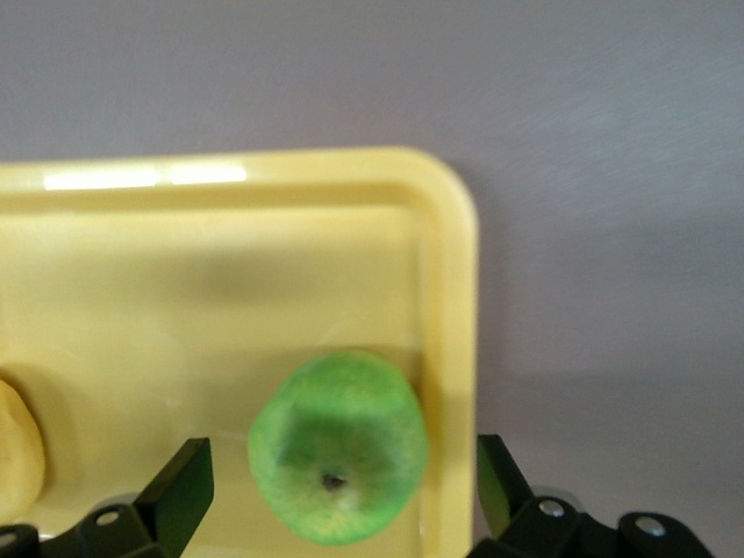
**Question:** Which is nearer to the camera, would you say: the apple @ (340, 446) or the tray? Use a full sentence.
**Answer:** Between the tray and the apple @ (340, 446), the nearer to the camera turns out to be the apple.

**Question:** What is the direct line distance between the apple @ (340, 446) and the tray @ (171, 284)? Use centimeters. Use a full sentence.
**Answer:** Measured point to point, the apple @ (340, 446) and the tray @ (171, 284) are 13.6 cm apart.

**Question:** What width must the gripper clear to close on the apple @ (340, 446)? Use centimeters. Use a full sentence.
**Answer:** In reality, the apple @ (340, 446) is 7.5 cm wide.

